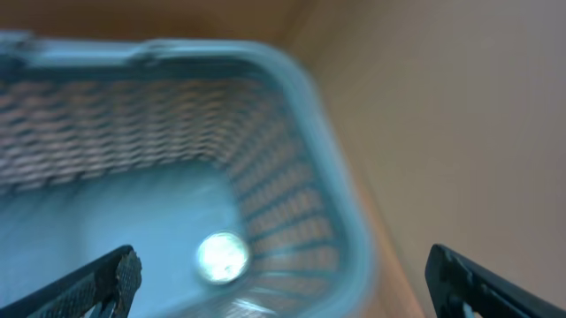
How far does the basket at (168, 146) sit from the gripper fingertips?
38.1 centimetres.
